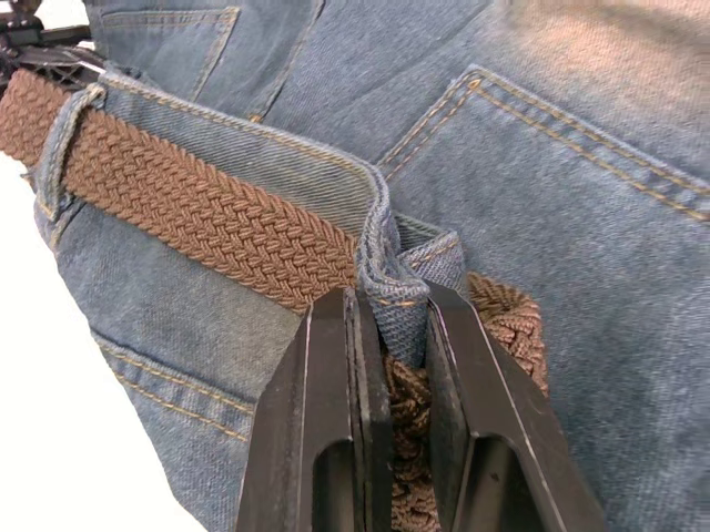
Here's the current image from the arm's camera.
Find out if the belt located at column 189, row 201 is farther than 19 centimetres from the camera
No
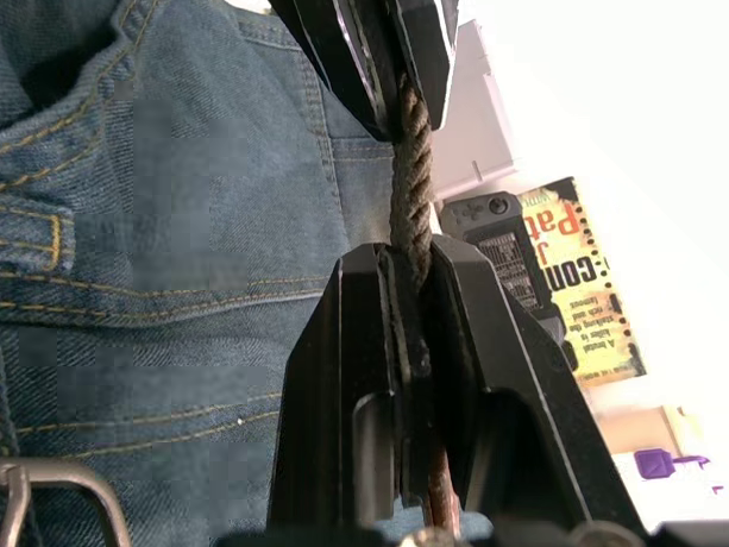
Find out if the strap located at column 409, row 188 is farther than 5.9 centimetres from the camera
Yes
